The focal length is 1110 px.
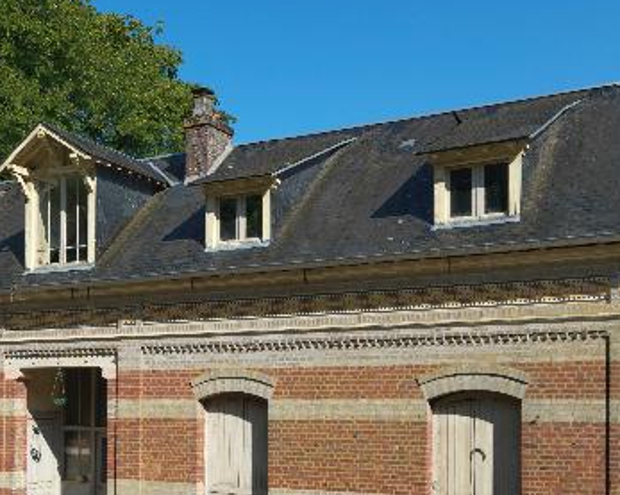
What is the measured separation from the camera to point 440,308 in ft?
49.5

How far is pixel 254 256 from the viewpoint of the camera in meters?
16.4

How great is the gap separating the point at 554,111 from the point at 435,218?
109 inches

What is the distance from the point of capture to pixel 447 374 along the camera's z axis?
49.1 ft

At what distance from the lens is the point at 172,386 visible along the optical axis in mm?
17014

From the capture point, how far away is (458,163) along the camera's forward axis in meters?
15.3

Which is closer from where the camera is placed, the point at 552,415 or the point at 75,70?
the point at 552,415

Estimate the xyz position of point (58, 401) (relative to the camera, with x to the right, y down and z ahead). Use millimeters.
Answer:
(-4413, 2703, 19284)

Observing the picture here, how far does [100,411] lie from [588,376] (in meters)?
9.19

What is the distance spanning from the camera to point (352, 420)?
1560cm

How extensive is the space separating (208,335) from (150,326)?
107 cm

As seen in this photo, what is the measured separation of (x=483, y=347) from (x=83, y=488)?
8.60 meters

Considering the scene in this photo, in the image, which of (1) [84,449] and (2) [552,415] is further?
(1) [84,449]

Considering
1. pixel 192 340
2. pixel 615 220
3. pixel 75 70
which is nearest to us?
pixel 615 220

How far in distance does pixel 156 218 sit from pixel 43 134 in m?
2.36

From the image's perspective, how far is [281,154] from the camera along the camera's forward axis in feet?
62.6

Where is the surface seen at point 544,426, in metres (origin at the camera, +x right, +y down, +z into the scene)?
(2.88, 2.21, 14.40)

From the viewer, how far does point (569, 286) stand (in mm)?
14322

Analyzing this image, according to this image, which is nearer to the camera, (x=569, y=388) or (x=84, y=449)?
(x=569, y=388)

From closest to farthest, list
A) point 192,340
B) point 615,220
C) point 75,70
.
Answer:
point 615,220 → point 192,340 → point 75,70

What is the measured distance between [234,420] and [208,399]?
516 mm

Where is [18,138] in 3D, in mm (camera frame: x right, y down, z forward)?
(-7493, -2796, 27932)

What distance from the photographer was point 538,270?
569 inches
